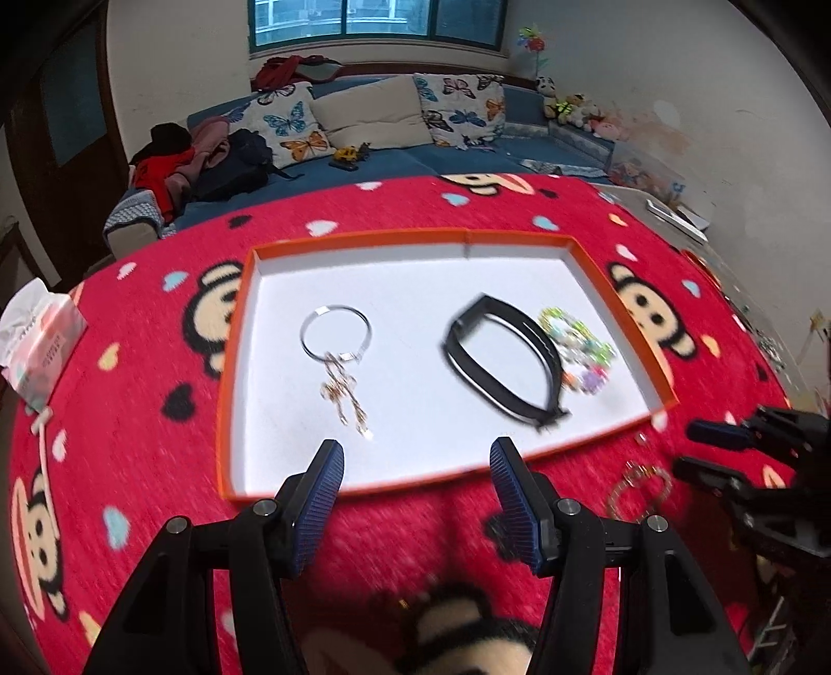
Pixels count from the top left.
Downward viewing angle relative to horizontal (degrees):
51
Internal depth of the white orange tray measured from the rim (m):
0.027
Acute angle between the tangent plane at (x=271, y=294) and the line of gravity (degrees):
87
